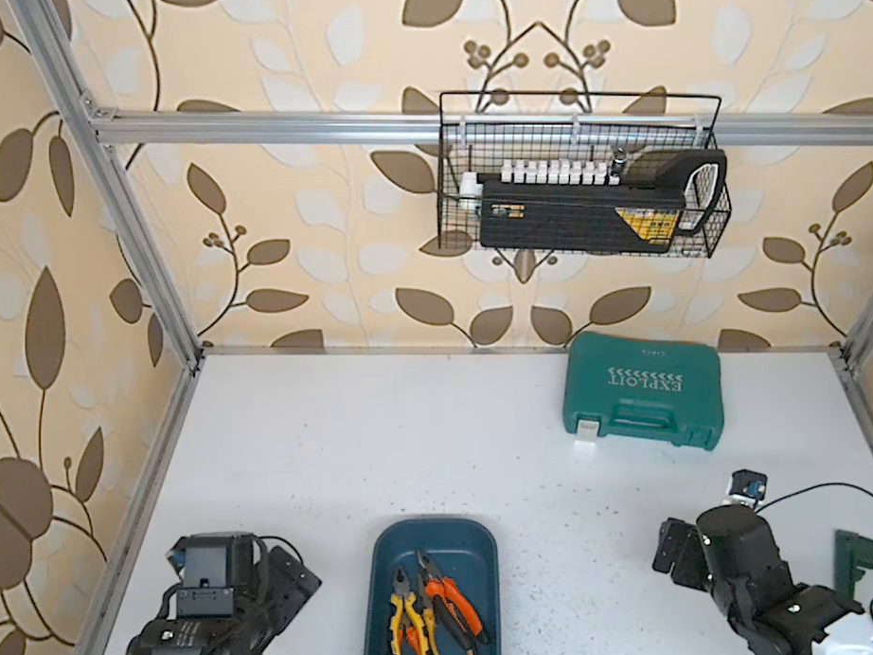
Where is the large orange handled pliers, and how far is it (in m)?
(451, 602), 0.917 m
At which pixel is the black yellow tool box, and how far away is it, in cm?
(641, 212), 85.3 cm
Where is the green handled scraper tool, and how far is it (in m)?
(853, 554), 0.959 m
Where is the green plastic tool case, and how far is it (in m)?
(614, 385), 1.122 m
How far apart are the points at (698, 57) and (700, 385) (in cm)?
48.0
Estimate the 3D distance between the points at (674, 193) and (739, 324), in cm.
45.1
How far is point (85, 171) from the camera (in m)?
0.970
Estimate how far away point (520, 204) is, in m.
0.840
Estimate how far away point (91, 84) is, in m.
0.915
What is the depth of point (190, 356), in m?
1.256
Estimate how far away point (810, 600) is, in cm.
63.5
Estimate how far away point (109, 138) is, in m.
0.945
